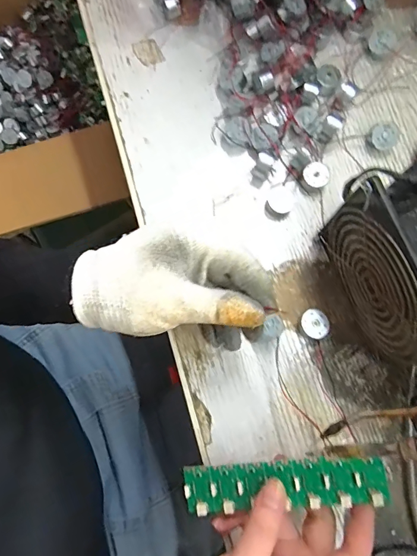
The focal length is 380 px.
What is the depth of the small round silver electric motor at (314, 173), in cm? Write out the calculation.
Edge pixels: (302, 175), (329, 175)
Actual span: about 2.5 cm
Apparent span = 329 - 302 = 27 px
Depth = focal length * actual span / apparent span = 380 * 2.5 / 27 = 35.2 cm
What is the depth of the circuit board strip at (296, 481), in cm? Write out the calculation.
Edge pixels: (183, 490), (387, 479)
Actual span: about 14.1 cm
Apparent span = sqrt((387 - 183)^2 + (490 - 479)^2) = 204 px
Depth = focal length * actual span / apparent span = 380 * 14.1 / 204 = 26.3 cm
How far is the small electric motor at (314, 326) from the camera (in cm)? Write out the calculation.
Edge pixels: (314, 308), (314, 340)
Actual span: about 2.7 cm
Apparent span = 340 - 308 = 32 px
Depth = focal length * actual span / apparent span = 380 * 2.7 / 32 = 32.1 cm
